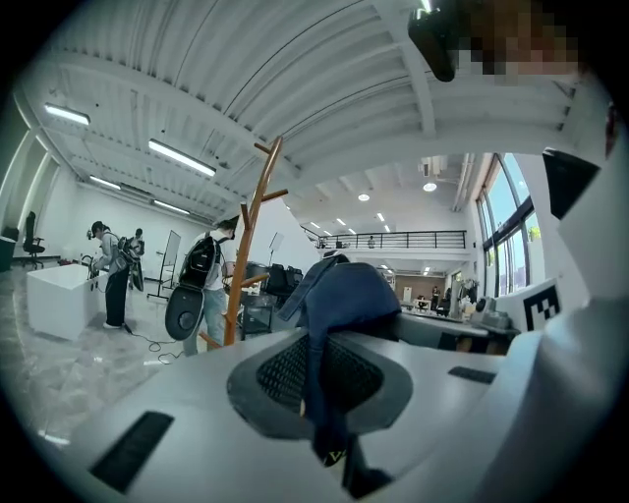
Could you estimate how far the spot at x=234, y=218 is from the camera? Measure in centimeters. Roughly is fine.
445

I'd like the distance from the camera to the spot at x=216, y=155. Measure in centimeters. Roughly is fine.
201

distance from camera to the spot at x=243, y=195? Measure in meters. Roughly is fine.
3.41

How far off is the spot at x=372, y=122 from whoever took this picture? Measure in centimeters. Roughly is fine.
129

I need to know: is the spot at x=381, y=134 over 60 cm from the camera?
Yes.

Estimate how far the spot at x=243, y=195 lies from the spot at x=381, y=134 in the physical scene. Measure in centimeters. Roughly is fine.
328

